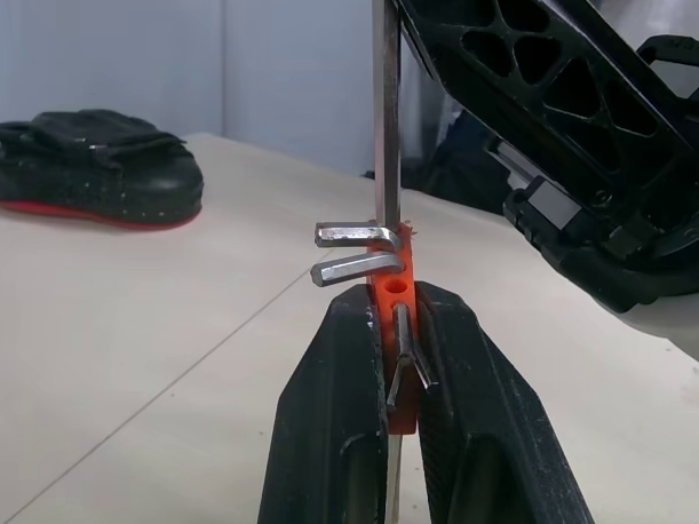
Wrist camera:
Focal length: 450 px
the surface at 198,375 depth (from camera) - 296 millimetres.
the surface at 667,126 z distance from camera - 81 millimetres.
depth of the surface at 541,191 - 115 millimetres.
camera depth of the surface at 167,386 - 284 millimetres.
